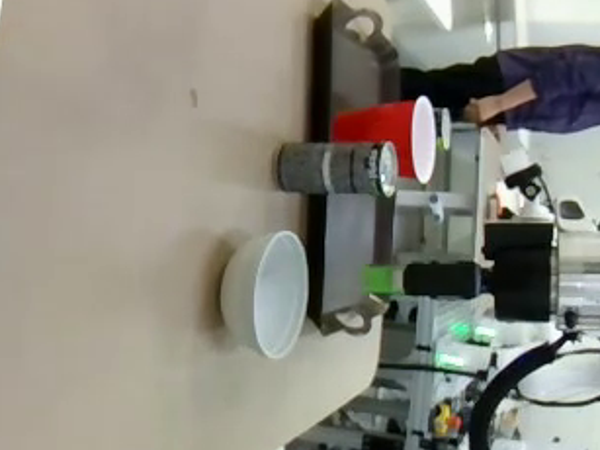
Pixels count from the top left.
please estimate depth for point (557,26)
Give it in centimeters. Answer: 386.3 centimeters
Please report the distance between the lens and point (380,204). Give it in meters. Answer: 1.022 meters
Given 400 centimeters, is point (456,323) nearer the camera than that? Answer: Yes
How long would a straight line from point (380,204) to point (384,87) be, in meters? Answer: 0.168 meters
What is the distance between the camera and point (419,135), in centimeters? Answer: 82.3 centimeters
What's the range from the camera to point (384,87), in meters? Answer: 1.008 meters
